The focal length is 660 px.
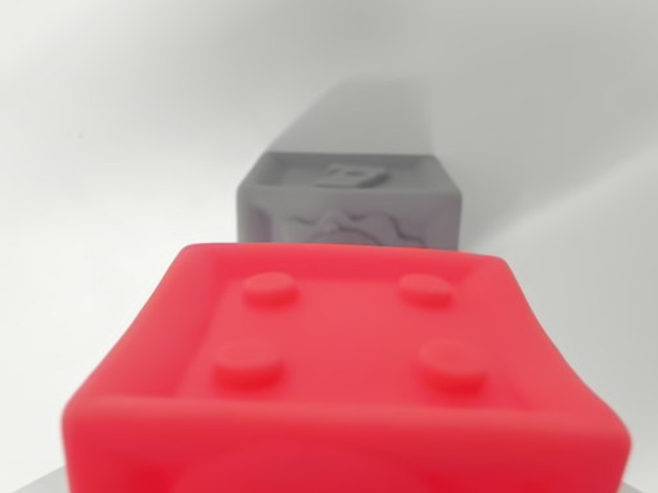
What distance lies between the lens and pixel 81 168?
0.695ft

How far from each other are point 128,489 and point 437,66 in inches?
6.29

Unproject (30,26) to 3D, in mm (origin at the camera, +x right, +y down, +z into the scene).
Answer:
(-88, -65, 199)

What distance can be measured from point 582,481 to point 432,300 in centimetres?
3.0

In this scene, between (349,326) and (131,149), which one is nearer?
(349,326)

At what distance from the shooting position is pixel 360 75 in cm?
19.9

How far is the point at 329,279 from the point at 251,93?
119 mm

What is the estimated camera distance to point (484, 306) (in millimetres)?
91

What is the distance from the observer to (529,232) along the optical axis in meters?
0.21

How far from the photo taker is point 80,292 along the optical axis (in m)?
0.23

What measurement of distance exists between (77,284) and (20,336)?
2.9 centimetres

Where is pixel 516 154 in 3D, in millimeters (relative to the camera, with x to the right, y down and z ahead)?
(58, -28, 204)

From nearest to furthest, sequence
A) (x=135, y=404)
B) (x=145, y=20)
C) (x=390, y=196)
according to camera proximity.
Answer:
(x=135, y=404) → (x=390, y=196) → (x=145, y=20)

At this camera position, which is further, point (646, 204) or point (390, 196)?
point (646, 204)

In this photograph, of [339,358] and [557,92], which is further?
[557,92]

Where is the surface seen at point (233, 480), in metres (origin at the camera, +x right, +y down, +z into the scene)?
(-0.010, 0.024, 0.068)

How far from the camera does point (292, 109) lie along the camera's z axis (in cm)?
20.3

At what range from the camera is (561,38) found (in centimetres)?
19.4

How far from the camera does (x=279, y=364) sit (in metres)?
0.07

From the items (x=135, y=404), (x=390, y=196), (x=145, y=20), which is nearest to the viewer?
(x=135, y=404)

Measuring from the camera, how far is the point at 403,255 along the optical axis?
0.333ft

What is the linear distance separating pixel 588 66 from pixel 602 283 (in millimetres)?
70
